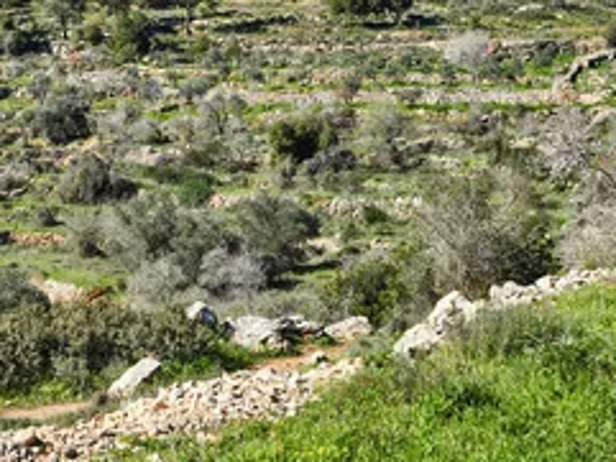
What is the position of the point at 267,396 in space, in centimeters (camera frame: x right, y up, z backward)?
(-39, -160, -938)

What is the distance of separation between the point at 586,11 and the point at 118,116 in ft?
122

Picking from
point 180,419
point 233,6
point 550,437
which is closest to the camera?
point 550,437

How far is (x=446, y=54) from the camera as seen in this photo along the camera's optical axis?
163ft

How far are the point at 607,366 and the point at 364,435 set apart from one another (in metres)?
2.34

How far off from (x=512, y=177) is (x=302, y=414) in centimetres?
1624

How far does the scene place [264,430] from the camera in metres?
8.19

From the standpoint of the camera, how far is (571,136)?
89.1 feet

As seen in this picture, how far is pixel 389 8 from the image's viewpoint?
60833 mm

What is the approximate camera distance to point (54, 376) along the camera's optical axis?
12088mm

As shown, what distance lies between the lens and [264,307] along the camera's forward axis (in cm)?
1810

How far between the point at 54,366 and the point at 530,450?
24.0 feet

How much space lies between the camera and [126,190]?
109ft

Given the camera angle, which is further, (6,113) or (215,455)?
(6,113)

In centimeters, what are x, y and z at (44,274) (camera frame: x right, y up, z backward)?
(-695, -111, -2536)

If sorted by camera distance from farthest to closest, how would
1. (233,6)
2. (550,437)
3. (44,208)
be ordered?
(233,6) > (44,208) > (550,437)

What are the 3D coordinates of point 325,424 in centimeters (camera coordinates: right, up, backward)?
(15, -153, -767)

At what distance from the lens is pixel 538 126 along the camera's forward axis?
3445 centimetres

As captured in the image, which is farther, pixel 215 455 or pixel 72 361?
pixel 72 361

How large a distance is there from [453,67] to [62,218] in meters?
22.5

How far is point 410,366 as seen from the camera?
8.87 meters

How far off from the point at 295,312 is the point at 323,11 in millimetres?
48612

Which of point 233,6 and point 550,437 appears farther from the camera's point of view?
point 233,6
